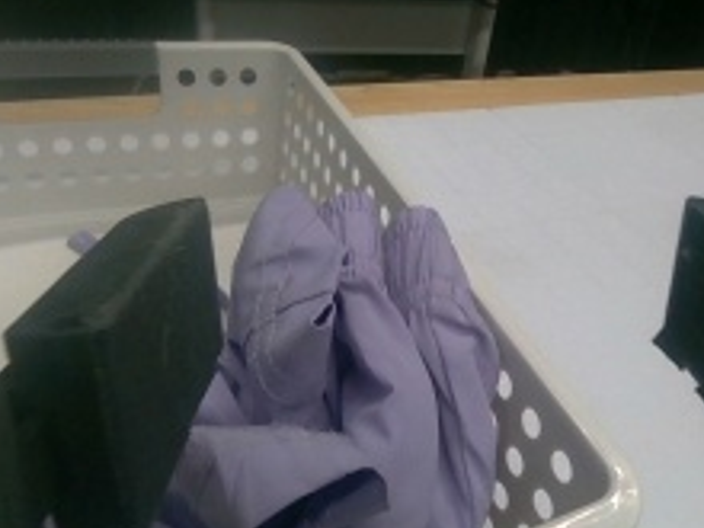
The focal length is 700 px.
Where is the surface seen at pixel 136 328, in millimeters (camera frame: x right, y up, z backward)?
(-24, -7, -79)

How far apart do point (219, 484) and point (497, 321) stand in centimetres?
9.8

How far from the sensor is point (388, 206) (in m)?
0.255

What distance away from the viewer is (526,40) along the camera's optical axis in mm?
1948

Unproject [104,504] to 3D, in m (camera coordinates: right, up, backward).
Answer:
(-0.026, -0.026, -0.075)

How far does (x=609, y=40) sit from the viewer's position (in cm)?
173.8

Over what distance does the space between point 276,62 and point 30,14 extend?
143.3 centimetres

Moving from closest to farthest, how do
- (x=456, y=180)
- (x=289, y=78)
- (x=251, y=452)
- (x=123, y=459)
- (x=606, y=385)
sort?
(x=123, y=459)
(x=251, y=452)
(x=606, y=385)
(x=289, y=78)
(x=456, y=180)

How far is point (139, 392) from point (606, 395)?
10.06 inches

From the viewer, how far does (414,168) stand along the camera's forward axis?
17.53 inches

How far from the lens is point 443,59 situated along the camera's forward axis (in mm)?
1977

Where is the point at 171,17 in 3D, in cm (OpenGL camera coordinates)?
(-41.5, 57.2, -167.9)

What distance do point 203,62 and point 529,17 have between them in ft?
5.770

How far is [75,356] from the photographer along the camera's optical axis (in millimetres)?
71

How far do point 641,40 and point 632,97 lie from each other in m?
1.169

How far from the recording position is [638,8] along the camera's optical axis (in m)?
1.644

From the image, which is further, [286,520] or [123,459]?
[286,520]

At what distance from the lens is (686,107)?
1.937 feet

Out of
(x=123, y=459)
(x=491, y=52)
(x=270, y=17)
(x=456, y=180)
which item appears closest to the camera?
(x=123, y=459)

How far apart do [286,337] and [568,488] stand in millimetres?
84

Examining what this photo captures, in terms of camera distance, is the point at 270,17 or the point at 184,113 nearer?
the point at 184,113

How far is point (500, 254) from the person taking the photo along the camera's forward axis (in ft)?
1.226

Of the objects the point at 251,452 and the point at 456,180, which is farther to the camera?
the point at 456,180
